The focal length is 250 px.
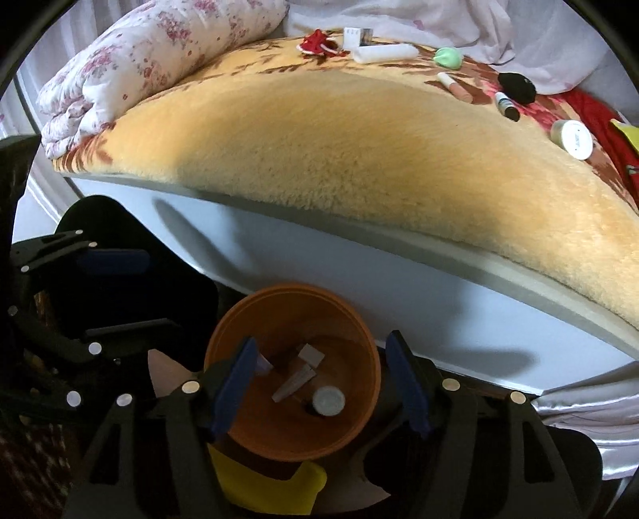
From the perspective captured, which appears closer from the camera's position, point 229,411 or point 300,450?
point 229,411

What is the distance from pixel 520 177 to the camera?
0.304 feet

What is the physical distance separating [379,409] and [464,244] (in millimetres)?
468

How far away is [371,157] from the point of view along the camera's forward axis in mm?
119

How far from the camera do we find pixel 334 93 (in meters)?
0.132

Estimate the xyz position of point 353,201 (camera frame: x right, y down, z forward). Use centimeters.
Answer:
(1.9, -4.4, 13.8)

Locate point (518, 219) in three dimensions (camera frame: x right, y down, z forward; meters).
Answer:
(0.104, -0.031, 0.096)

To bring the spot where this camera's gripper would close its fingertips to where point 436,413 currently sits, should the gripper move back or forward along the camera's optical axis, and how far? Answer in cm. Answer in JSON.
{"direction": "back", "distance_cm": 6.4}

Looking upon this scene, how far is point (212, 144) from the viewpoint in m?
0.152

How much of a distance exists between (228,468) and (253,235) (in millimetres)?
351

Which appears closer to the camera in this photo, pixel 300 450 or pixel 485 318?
pixel 485 318

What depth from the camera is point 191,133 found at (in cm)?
15.6

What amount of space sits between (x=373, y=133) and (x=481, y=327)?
260 millimetres

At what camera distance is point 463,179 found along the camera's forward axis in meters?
0.103

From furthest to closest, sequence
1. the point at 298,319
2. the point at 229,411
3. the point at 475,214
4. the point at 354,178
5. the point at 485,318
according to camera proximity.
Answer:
1. the point at 298,319
2. the point at 485,318
3. the point at 354,178
4. the point at 475,214
5. the point at 229,411

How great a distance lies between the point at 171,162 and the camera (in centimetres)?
17.0

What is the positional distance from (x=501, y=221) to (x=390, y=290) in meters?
0.182

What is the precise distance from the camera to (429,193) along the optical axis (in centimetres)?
11.4

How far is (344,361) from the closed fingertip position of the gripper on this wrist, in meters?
0.402

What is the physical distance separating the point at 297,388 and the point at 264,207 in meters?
0.430

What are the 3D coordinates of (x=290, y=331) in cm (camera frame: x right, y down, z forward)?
(-6.5, 11.2, 50.1)

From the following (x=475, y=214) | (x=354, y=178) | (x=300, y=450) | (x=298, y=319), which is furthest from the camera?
(x=298, y=319)

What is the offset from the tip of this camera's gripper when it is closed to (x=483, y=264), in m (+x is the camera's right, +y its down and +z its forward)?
(0.104, -0.045, 0.006)

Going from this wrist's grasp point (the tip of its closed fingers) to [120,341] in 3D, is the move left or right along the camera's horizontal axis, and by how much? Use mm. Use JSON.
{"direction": "left", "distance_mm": 95}

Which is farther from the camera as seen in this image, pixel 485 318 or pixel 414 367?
pixel 485 318

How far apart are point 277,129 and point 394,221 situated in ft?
0.306

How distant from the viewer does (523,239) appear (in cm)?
10.0
